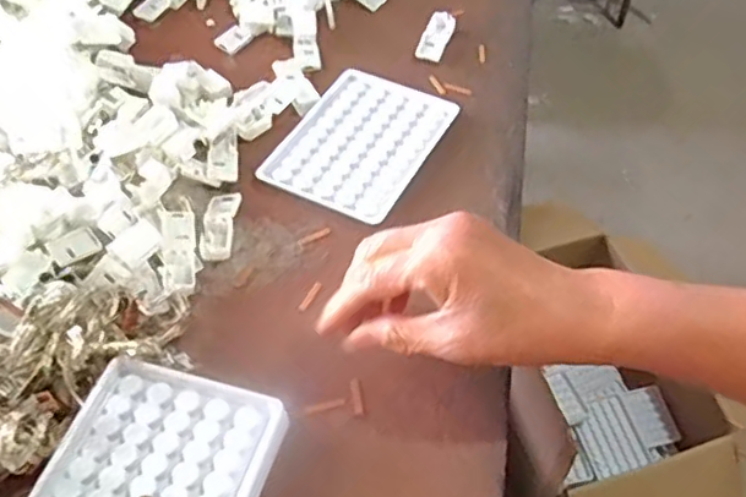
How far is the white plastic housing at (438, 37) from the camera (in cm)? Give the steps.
Endpoints: (448, 11), (423, 61)
True size ≈ 4.6 cm
Size in pixels = √((448 − 423)² + (61 − 11)²) = 56 px
Focal length ≈ 700 px
Depth = focal length × true size / size in pixels = 700 × 4.6 / 56 = 57.5 cm
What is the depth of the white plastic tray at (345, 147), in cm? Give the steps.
Endpoints: (256, 176), (458, 107)
True size ≈ 15.1 cm
Size in pixels = √((458 − 256)² + (176 − 107)²) = 213 px
Depth = focal length × true size / size in pixels = 700 × 15.1 / 213 = 49.6 cm
